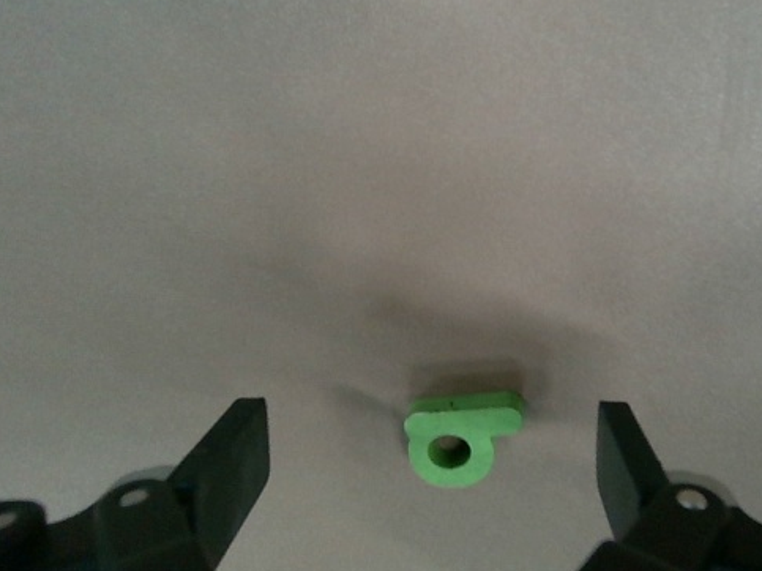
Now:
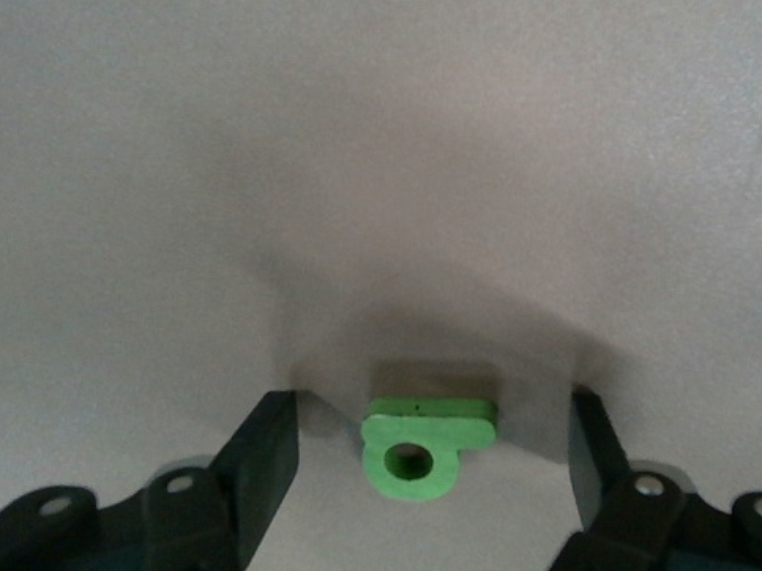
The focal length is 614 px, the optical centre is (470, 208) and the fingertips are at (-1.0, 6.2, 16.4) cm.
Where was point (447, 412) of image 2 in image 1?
[478, 405]
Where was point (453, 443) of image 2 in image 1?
[486, 431]
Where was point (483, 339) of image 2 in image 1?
[502, 337]
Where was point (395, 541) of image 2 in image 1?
[446, 525]
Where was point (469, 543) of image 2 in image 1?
[511, 522]
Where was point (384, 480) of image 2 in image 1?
[429, 470]
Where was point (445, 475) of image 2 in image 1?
[482, 461]
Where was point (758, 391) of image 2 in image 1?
[750, 359]
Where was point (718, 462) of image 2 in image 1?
[724, 426]
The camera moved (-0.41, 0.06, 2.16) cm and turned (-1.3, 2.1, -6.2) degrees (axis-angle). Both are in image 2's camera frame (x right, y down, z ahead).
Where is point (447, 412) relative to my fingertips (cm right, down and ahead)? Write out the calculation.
Match in image 1: (478, 405)
Lens distortion: small
Corrected for the turn = (478, 405) rotated by (1.3, -2.1, 6.2) degrees = (435, 388)
Shift in y = 388 - 412 = -24 px
Pixels from centre = 388 - 208 = 180 px
Depth = (focal length * move down - pixels from centre * move ahead) / shift = (614 * 0.06 - 180 * 2.16) / (-24) = (36.84 - 388.8) / (-24) = -351.96 / (-24) = 14.7 cm
Right of the camera = (x - centre x) * depth / focal length = (447 - 470) * 14.7 / 614 = -0.6 cm
Down from the camera = (y - centre y) * depth / focal length = (412 - 208) * 14.7 / 614 = 4.9 cm
From the fingertips = (right, down, depth) - fingertips = (-0.6, 4.9, 14.7) - (-1.0, 6.2, 16.4) = (0.4, -1.3, -1.7) cm
Between the fingers? maybe
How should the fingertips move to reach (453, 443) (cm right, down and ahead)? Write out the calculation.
Match in image 1: (486, 431)
Lens distortion: small
Corrected for the turn = (486, 431) rotated by (1.3, -2.1, 6.2) degrees = (440, 415)
Shift in y = 415 - 443 = -28 px
Pixels from centre = 415 - 208 = 207 px
Depth = (focal length * move down - pixels from centre * move ahead) / shift = (614 * 0.06 - 207 * 2.16) / (-28) = (36.84 - 447.12) / (-28) = -410.28 / (-28) = 14.7 cm
Right of the camera = (x - centre x) * depth / focal length = (453 - 470) * 14.7 / 614 = -0.4 cm
Down from the camera = (y - centre y) * depth / focal length = (443 - 208) * 14.7 / 614 = 5.6 cm
From the fingertips = (right, down, depth) - fingertips = (-0.4, 5.6, 14.7) - (-1.0, 6.2, 16.4) = (0.6, -0.6, -1.7) cm
Between the fingers? yes
